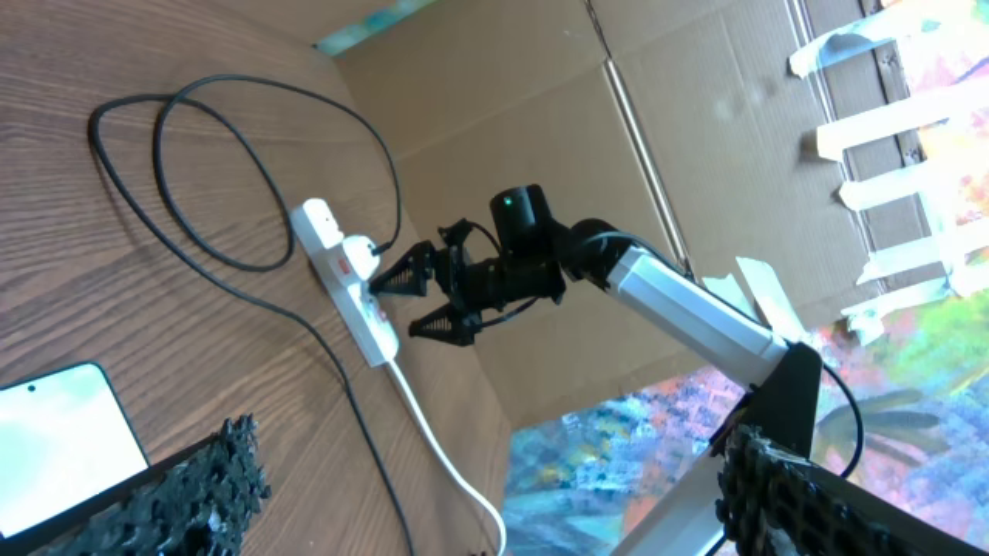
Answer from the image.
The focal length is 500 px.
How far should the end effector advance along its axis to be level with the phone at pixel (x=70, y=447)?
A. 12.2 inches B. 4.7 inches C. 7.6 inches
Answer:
B. 4.7 inches
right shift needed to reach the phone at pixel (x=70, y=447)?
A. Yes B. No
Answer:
B. No
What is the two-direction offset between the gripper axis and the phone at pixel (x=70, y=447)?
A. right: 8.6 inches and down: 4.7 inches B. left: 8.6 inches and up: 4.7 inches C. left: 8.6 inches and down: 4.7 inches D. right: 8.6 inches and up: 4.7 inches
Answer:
C. left: 8.6 inches and down: 4.7 inches
